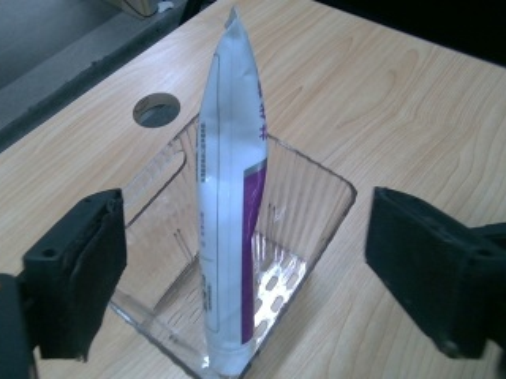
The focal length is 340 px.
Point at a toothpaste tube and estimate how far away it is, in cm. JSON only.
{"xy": [231, 119], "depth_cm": 15.9}
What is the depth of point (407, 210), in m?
0.081
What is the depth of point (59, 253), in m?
0.064
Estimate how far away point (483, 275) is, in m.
0.063
